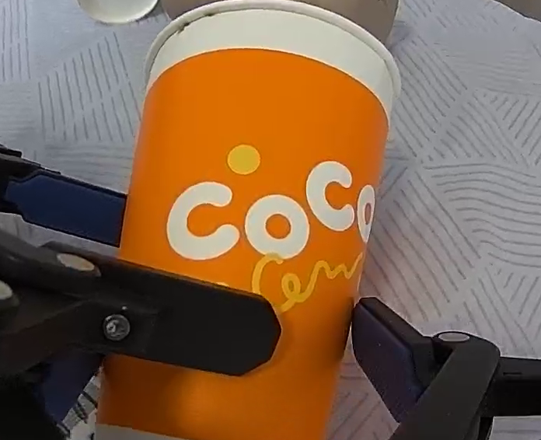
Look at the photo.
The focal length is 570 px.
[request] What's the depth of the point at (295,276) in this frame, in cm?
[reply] 13.1
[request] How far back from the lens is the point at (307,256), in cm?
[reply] 13.3
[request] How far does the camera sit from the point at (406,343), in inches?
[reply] 4.3
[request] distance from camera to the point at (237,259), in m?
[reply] 0.128
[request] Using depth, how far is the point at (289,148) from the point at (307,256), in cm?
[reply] 2.6
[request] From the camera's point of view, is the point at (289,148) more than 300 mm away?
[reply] No
